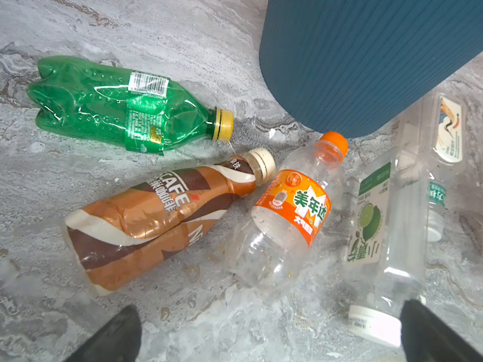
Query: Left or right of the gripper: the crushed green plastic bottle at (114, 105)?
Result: left
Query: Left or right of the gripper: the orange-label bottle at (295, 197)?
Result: right
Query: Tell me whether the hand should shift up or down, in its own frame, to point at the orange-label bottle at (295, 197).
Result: down
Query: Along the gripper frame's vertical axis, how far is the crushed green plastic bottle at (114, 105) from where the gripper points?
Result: up by 1.2 inches
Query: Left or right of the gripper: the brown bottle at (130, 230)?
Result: left
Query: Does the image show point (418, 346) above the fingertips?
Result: no
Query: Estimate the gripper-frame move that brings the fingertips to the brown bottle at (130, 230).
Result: left by 3.5 inches, then down by 0.9 inches, then forward by 2.9 inches
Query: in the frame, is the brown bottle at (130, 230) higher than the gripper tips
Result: yes
